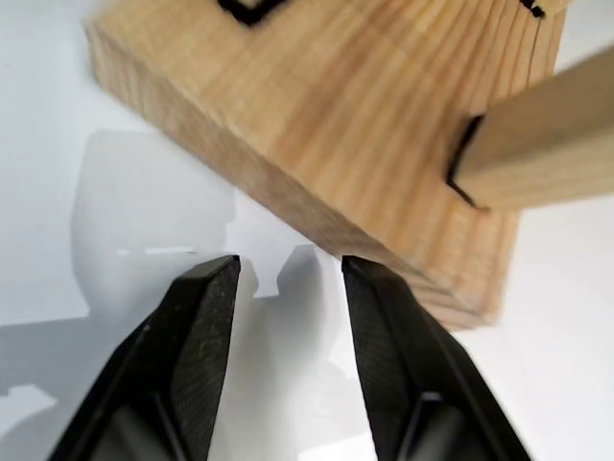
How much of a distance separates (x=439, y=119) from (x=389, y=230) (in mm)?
58

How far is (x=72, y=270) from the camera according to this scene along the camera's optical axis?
0.088 metres

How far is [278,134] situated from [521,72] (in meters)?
0.153

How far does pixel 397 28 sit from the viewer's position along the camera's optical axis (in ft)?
0.398

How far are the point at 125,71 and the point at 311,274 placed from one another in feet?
0.294

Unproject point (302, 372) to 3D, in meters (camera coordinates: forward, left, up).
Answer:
(0.107, -0.001, -0.046)

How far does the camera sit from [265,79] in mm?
92

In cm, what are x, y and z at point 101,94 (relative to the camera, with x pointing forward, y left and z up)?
(10.2, 7.0, 5.3)

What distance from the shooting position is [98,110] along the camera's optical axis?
0.101 metres

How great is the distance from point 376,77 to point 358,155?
0.036 meters

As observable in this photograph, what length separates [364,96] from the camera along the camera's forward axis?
10.6cm

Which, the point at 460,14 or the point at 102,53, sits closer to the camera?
the point at 102,53

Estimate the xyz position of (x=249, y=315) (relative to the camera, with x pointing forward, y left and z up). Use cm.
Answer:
(10.5, 1.8, -2.5)

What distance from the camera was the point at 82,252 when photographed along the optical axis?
90 millimetres

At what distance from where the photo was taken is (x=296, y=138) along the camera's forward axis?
0.091m

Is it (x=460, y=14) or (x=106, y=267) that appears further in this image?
(x=460, y=14)

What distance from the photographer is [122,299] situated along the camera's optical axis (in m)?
0.091

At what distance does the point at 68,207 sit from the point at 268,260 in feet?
0.217

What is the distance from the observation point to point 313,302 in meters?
0.114

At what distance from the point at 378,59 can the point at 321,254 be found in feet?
0.260

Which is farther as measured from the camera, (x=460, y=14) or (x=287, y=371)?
(x=460, y=14)
